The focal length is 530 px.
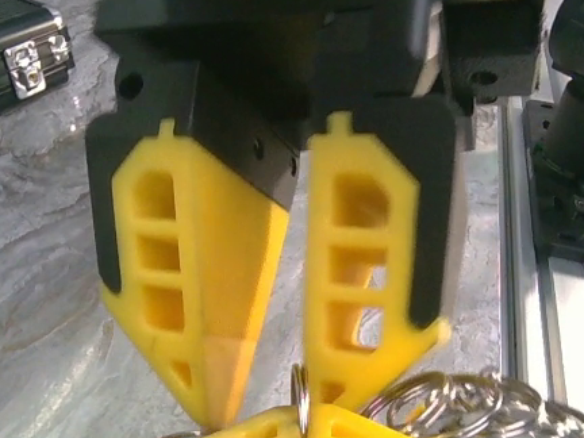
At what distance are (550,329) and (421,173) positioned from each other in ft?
0.789

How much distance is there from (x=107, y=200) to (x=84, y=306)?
0.191 metres

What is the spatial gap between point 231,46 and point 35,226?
265 millimetres

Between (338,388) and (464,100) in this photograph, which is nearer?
(338,388)

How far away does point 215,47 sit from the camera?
0.362 feet

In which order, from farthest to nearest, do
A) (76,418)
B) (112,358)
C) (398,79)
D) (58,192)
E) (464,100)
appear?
(58,192) → (112,358) → (76,418) → (464,100) → (398,79)

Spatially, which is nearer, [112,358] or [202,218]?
[202,218]

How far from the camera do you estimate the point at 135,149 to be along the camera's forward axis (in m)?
0.108

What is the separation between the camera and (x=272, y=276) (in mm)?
144

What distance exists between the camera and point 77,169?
0.373 metres

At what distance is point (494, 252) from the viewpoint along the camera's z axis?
331mm

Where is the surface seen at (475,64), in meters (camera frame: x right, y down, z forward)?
(0.039, -0.033, 0.113)

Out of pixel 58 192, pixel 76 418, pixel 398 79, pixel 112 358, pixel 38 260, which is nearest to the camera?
pixel 398 79

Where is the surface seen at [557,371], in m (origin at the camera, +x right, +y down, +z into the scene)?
(0.136, 0.078, 0.267)

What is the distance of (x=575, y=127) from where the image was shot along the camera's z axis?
35.5 centimetres

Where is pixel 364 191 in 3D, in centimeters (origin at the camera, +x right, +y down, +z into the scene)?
(1.4, -0.5, 10.0)

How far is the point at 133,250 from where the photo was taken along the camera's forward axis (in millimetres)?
111

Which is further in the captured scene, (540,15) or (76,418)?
(76,418)

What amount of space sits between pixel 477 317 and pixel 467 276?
0.102ft

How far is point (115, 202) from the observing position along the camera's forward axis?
0.366 ft

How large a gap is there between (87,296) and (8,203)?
105 mm

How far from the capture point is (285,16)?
9.9cm

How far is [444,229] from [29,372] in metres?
0.231
